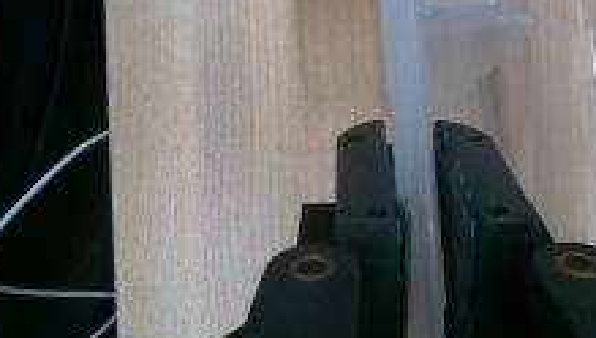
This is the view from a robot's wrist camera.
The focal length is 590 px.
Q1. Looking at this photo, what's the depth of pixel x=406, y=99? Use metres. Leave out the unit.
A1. 0.075

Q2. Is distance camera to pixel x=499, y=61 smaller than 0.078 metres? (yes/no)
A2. No.

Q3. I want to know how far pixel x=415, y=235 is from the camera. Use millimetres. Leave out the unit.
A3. 78

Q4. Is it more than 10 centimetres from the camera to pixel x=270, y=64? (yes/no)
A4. Yes.

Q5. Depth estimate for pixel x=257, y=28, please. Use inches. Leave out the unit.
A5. 7.0

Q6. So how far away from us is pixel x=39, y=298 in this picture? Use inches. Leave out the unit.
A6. 8.6

